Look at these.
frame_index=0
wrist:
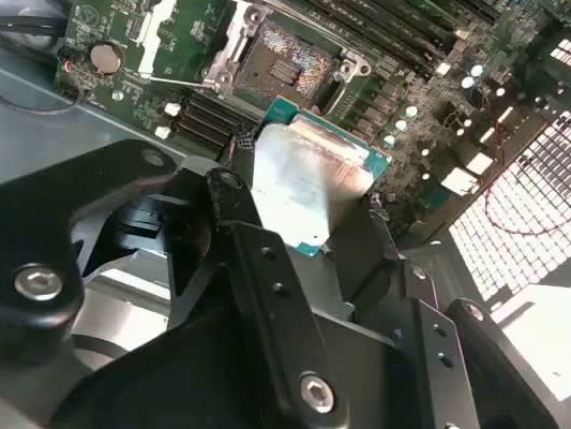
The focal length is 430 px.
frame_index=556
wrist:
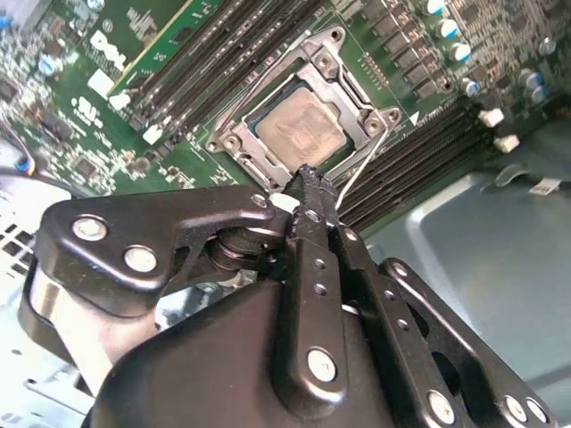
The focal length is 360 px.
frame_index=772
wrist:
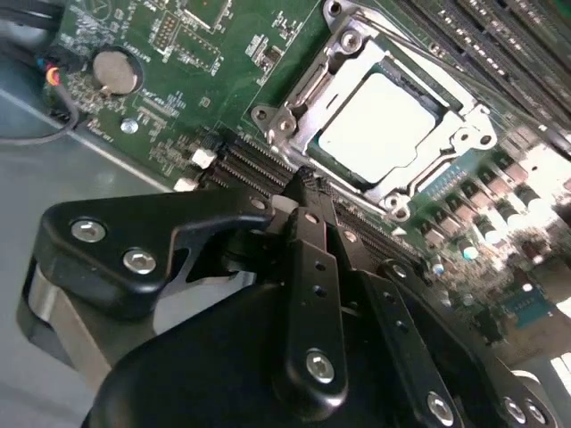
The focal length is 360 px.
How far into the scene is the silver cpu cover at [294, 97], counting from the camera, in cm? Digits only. 16
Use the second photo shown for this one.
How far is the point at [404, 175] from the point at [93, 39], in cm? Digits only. 20
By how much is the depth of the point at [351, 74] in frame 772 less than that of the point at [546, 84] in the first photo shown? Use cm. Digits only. 13
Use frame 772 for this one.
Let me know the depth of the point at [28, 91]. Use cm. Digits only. 18
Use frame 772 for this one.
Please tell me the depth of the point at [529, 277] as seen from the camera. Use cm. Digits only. 21
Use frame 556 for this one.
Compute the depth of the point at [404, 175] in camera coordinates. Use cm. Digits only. 23
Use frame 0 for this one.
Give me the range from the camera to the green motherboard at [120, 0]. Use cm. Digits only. 27
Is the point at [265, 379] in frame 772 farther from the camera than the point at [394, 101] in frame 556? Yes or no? no
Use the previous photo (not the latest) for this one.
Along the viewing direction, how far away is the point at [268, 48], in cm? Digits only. 19
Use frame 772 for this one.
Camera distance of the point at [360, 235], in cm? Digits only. 21
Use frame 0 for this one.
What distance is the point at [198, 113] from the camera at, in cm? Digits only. 31
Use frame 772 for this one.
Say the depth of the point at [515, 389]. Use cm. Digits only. 8
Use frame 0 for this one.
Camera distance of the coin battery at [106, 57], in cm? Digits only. 28
